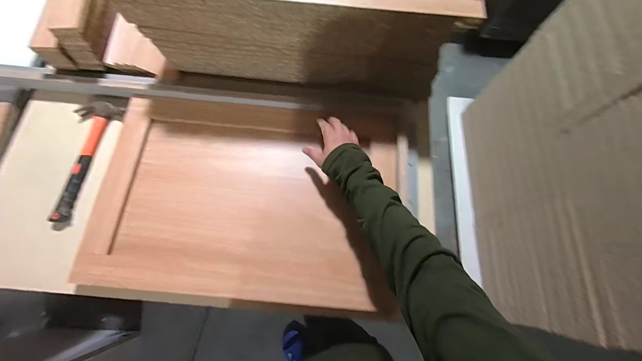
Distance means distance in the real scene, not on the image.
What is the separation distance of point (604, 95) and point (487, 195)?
22.03 inches

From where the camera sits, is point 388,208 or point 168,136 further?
point 168,136

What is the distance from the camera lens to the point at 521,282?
0.969 metres

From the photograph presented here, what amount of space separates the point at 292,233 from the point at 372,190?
0.211 meters

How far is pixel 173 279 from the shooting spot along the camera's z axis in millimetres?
500

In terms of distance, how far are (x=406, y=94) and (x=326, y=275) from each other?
0.449 meters

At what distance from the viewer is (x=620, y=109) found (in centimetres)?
66.8

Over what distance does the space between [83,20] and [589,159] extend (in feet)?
4.103

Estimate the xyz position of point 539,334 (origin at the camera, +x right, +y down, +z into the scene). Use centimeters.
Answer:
(72.2, 51.1, 89.6)

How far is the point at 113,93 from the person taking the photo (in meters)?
0.589

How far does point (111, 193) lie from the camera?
527mm

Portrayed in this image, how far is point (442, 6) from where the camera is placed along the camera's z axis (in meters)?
0.433

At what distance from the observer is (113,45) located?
1.990ft

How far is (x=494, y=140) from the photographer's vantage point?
1.116 meters

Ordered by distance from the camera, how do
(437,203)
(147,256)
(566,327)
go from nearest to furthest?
(147,256)
(566,327)
(437,203)

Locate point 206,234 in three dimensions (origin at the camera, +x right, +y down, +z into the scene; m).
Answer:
(-0.224, 0.106, 0.529)

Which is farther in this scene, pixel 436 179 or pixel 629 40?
pixel 436 179

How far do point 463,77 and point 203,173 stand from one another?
149.0 centimetres

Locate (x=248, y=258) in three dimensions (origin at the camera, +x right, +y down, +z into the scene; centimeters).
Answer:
(-13.8, 15.0, 51.7)

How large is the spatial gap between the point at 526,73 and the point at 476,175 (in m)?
0.457

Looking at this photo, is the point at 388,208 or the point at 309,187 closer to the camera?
the point at 388,208

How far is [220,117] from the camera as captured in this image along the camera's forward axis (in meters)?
0.591

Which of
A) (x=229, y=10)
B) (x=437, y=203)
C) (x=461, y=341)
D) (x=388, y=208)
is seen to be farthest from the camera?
(x=437, y=203)
